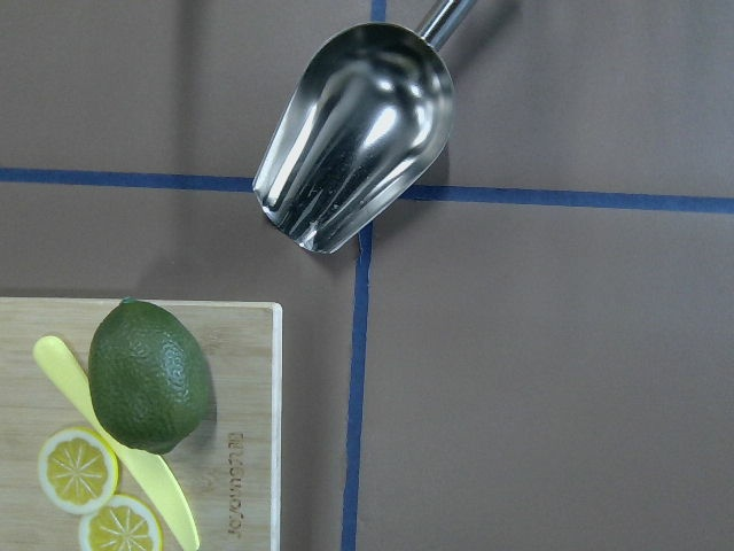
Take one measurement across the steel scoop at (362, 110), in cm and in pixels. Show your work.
Physical span ≈ 9.7 cm
Endpoints: (301, 80), (441, 151)
Span in pixels = sqrt((441 - 301)^2 + (151 - 80)^2) = 157 px
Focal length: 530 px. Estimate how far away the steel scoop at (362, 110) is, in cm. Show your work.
Depth = focal length * physical span / span in pixels = 530 * 9.7 / 157 = 32.7 cm
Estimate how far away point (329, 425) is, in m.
0.37
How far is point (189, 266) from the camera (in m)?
0.37
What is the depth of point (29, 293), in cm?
37.9
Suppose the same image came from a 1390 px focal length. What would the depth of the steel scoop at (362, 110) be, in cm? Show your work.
Depth = focal length * physical span / span in pixels = 1390 * 9.7 / 157 = 85.9 cm
